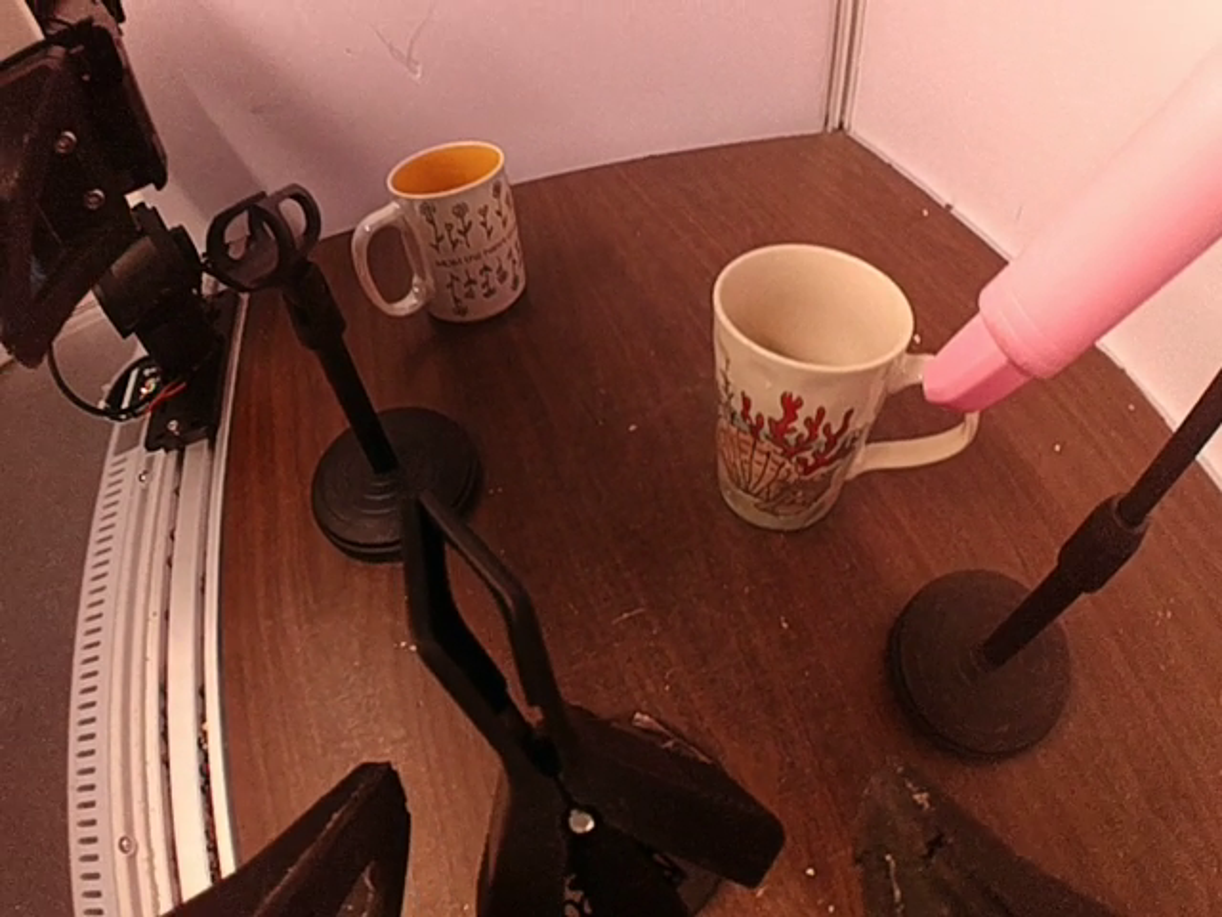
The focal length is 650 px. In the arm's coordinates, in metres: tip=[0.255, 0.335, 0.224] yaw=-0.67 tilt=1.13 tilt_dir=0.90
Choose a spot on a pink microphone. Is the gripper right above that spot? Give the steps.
Pink microphone: pixel (1142, 220)
Spot straight below the gripper: (632, 801)
Gap right in the image ≈ 0.123 m
Gap up in the image ≈ 0.093 m
Image right, in the arm's axes = (cos(yaw), sin(yaw)) = (cos(-0.67), sin(-0.67)) = (0.784, -0.621)
Image up, in the arm's axes = (-sin(yaw), cos(yaw)) = (0.621, 0.784)
Move = gap right · image right + gap up · image up = 0.123 · (0.784, -0.621) + 0.093 · (0.621, 0.784) = (0.154, -0.003) m
Target = tip + move = (0.255, 0.335) + (0.154, -0.003) = (0.409, 0.332) m
Length of the move = √(0.154² + (-0.003)²) = 0.154 m
Lined up (within 0.02 m)? 0.154 ≥ 0.02, so no
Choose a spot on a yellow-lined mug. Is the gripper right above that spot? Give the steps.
Yellow-lined mug: pixel (451, 214)
Spot straight below the gripper: (632, 801)
Gap right in the image ≈ -0.118 m
Gap up in the image ≈ 0.377 m
Image right, in the arm's axes = (cos(yaw), sin(yaw)) = (cos(-0.67), sin(-0.67)) = (0.784, -0.621)
Image up, in the arm's axes = (-sin(yaw), cos(yaw)) = (0.621, 0.784)
Move = gap right · image right + gap up · image up = -0.118 · (0.784, -0.621) + 0.377 · (0.621, 0.784) = (0.142, 0.369) m
Target = tip + move = (0.255, 0.335) + (0.142, 0.369) = (0.397, 0.704) m
Length of the move = √(0.142² + 0.369²) = 0.395 m
Lined up (within 0.02 m)? 0.395 ≥ 0.02, so no
